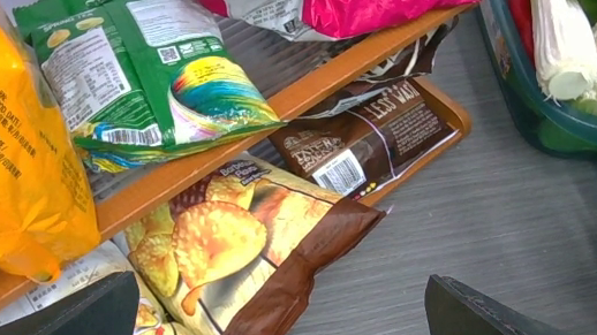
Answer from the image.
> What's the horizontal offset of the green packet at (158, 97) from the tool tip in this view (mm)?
Should be 77 millimeters to the left.
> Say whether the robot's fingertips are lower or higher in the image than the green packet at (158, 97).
In the image, the robot's fingertips appear lower than the green packet at (158, 97).
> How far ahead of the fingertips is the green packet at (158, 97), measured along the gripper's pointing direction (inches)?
About 6.8 inches.
